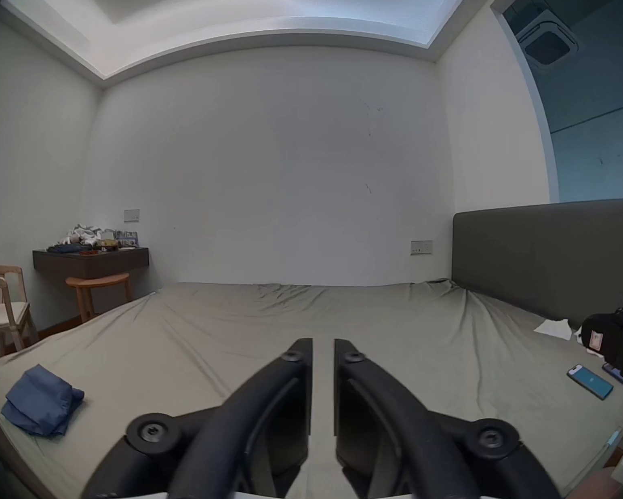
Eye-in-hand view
sensor-to-bed near column 229, row 329 distance (m): 0.816
farther item, the spot at pixel column 185, row 72 vs the spot at pixel column 493, row 297: spot at pixel column 185, row 72
3D dist the spot at pixel column 485, row 276 to the bed near column 229, row 329 (m): 1.360
camera depth of the spot at pixel column 276, row 155 (m): 1.437
measured depth of the spot at pixel column 390, row 266 (m): 1.508
nearest to cam (the spot at pixel column 477, row 347|the spot at pixel column 485, row 276): spot at pixel column 477, row 347
